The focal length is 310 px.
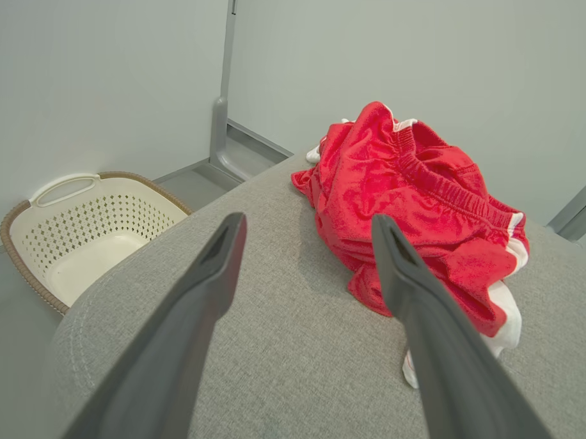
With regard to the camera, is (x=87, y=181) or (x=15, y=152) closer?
(x=15, y=152)

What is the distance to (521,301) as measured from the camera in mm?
292

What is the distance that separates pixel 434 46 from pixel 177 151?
629mm

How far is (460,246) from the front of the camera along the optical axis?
8.68 inches

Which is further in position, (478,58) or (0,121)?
(478,58)

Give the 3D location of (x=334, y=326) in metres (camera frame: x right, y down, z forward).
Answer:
(0.031, 0.081, 0.238)

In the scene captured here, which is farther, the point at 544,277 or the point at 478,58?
the point at 478,58

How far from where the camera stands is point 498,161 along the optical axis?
0.692 m

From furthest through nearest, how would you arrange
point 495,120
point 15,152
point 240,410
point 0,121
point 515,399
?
point 495,120 > point 15,152 > point 0,121 > point 240,410 > point 515,399

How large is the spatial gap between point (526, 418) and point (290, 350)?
18.3cm

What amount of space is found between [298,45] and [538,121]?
1.934ft

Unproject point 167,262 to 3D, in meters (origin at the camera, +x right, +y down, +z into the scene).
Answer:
(-0.103, 0.036, 0.261)

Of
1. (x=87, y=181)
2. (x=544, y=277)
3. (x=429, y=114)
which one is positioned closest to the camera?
(x=544, y=277)

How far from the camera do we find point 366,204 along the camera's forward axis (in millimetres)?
237

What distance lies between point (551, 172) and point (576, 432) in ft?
2.019

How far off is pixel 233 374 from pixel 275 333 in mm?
38

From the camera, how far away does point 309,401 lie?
0.200m

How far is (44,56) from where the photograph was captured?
42.8 centimetres

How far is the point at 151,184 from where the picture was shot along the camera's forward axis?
0.618 m

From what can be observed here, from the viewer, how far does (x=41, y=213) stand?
550 millimetres

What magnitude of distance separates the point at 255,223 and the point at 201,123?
548 mm

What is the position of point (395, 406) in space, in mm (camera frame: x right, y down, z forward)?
(67, 124, 206)

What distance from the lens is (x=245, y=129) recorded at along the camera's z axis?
1045mm
